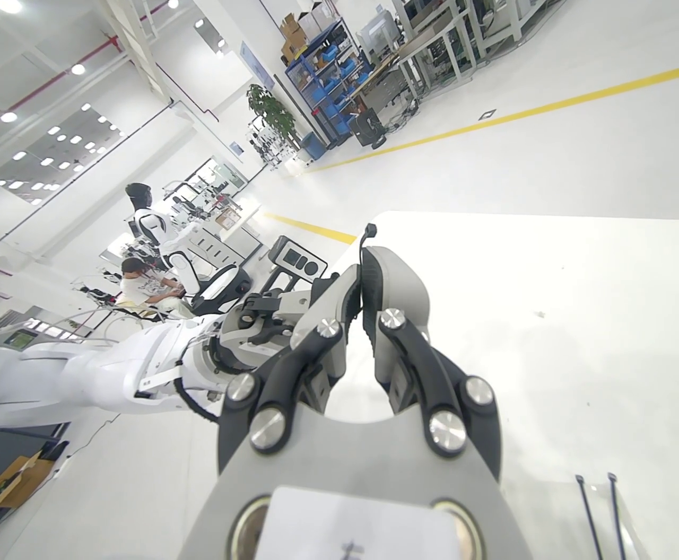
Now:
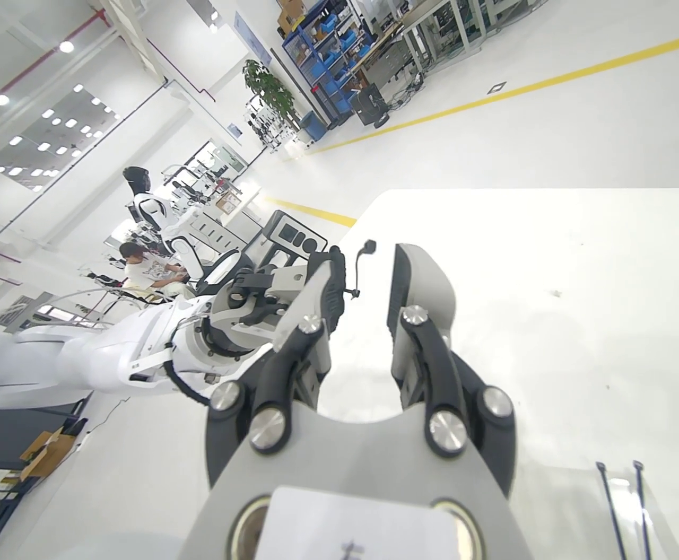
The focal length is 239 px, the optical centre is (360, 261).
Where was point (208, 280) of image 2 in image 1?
[204, 295]
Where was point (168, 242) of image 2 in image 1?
[166, 256]
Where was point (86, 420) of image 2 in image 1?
[66, 443]
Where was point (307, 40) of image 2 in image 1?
[309, 67]
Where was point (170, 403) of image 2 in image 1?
[159, 426]
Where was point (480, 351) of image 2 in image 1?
[471, 368]
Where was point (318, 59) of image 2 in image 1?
[319, 84]
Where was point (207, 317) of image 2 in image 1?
[215, 336]
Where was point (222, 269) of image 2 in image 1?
[218, 284]
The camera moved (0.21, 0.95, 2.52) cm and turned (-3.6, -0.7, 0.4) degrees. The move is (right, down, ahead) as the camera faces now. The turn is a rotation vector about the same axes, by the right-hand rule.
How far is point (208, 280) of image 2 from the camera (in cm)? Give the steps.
Match in image 1: (204, 295)
Lens distortion: small
Without the rotation = (204, 295) rotated by (3.6, 0.7, -0.4) degrees = (209, 281)
Shift in x = 209 - 208 = 1 px, too small to triangulate
Depth ≈ 264.0 cm
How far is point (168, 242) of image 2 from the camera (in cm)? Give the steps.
Match in image 1: (166, 256)
Lens distortion: small
Without the rotation = (166, 256) rotated by (3.6, 0.7, -0.4) degrees = (170, 242)
Shift in x = 170 - 168 = 2 px, too small to triangulate
Depth ≈ 240.3 cm
